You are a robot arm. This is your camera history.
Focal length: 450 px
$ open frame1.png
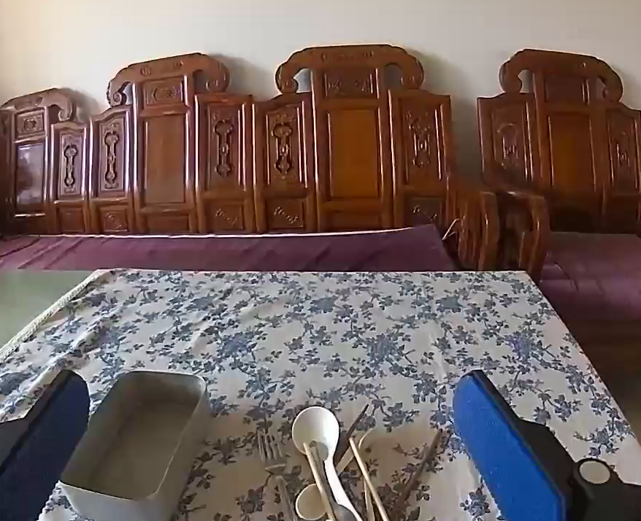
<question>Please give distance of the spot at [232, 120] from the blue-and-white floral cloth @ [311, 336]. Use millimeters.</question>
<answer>around 1098 mm</answer>
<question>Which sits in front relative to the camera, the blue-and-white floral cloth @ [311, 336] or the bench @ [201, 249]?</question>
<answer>the blue-and-white floral cloth</answer>
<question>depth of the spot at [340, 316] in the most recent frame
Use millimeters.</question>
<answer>around 778 mm</answer>
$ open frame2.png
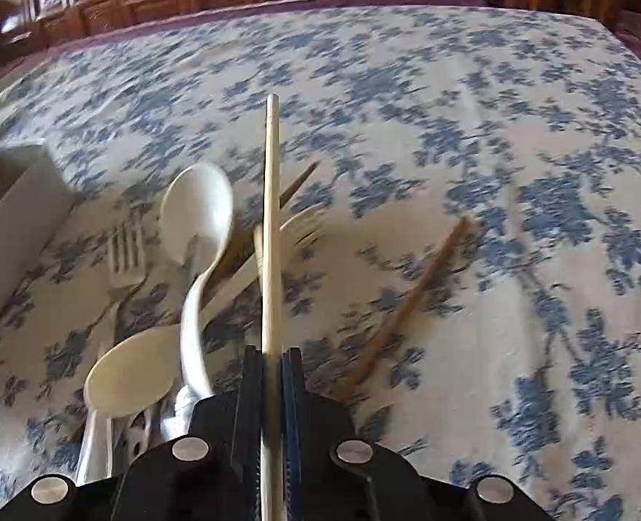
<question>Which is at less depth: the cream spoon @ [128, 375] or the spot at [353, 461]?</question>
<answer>the spot at [353, 461]</answer>
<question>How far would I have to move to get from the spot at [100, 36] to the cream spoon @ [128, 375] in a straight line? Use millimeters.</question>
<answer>around 1492 mm</answer>
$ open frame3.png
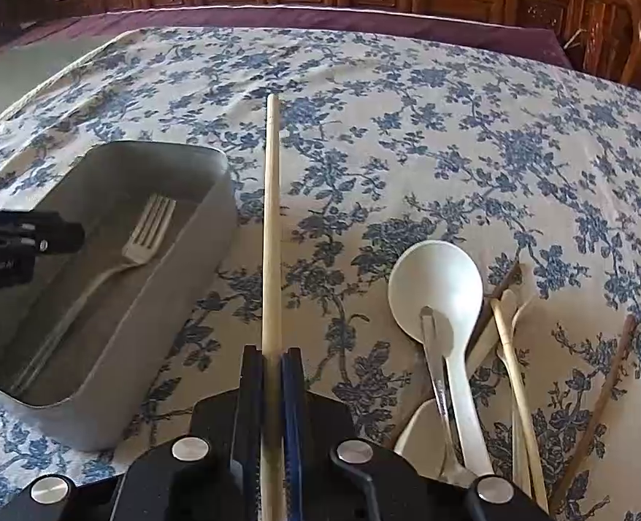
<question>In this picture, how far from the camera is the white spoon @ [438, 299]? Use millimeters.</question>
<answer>around 257 mm</answer>
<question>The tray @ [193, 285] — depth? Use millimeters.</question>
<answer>around 262 mm</answer>
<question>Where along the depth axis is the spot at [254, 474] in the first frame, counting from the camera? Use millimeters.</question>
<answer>around 451 mm</answer>
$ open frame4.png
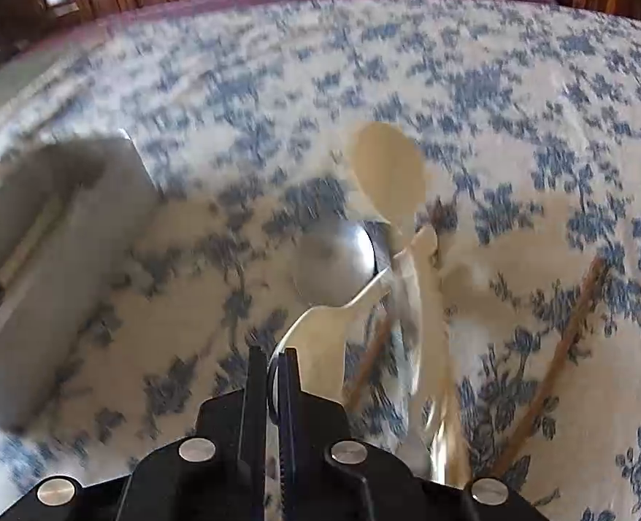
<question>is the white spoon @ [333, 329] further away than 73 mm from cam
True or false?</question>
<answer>true</answer>
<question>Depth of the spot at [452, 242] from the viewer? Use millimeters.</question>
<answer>around 247 mm</answer>
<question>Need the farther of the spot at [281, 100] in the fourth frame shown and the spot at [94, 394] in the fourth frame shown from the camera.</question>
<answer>the spot at [281, 100] in the fourth frame shown</answer>
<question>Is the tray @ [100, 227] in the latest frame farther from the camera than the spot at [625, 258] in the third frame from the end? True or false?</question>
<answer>true</answer>
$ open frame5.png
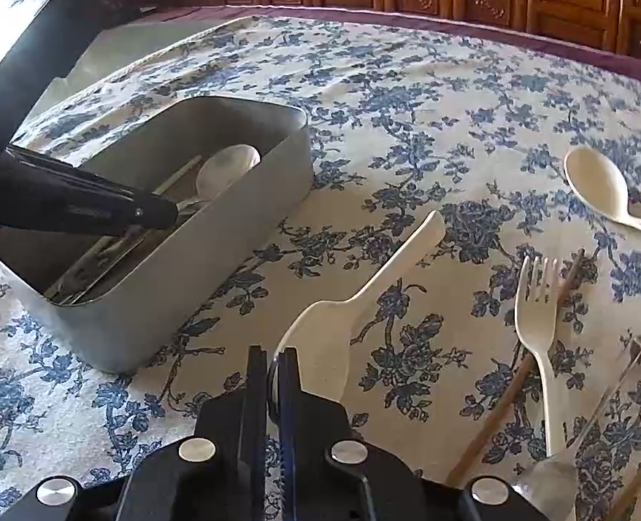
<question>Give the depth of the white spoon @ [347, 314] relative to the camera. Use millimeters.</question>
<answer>around 165 mm</answer>
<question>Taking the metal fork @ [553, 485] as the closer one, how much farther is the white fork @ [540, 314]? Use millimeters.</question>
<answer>around 78 mm</answer>
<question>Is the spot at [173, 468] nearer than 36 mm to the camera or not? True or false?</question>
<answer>false</answer>
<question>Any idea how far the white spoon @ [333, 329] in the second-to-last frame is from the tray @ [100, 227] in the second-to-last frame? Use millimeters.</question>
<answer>around 170 mm</answer>
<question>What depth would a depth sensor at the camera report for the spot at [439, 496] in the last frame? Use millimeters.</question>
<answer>around 74 mm</answer>
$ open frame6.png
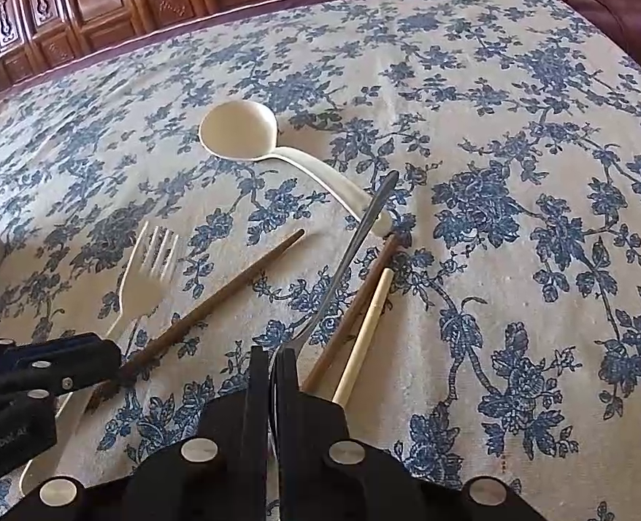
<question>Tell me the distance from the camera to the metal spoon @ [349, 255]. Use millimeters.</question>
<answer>around 221 mm</answer>
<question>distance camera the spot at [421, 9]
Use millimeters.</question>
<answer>around 470 mm</answer>
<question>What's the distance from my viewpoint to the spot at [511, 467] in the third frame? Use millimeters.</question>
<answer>around 198 mm</answer>
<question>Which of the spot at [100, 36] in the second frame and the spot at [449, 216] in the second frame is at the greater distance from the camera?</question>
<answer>the spot at [100, 36] in the second frame</answer>
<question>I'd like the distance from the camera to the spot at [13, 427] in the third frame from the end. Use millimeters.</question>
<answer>around 195 mm</answer>
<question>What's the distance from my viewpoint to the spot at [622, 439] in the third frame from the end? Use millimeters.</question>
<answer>around 155 mm</answer>
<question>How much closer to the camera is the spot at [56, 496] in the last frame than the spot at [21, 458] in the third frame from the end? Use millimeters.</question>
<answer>126 mm</answer>
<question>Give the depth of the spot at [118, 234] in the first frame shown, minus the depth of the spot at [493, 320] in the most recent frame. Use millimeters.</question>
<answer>1443 mm</answer>
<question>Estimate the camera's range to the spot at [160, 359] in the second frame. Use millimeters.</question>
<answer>around 190 mm</answer>
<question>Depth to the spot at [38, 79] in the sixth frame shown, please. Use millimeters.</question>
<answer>around 1215 mm</answer>
